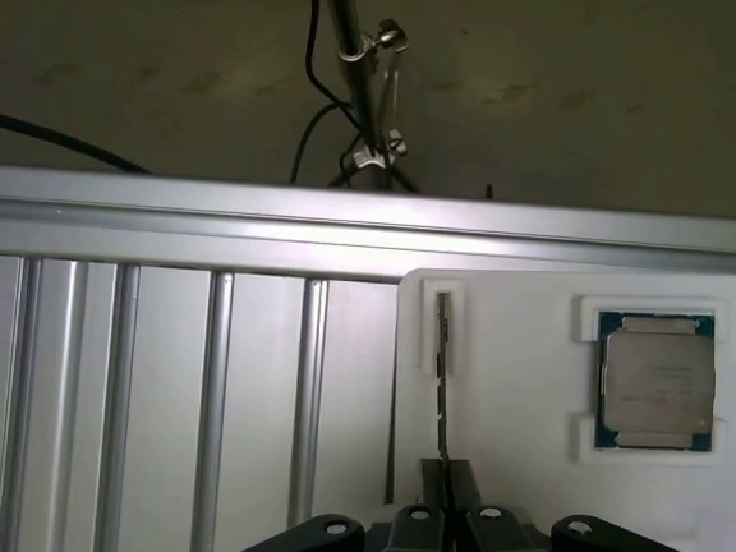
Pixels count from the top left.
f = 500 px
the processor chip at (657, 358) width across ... 4.3 centimetres
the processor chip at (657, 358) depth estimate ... 18.6 centimetres
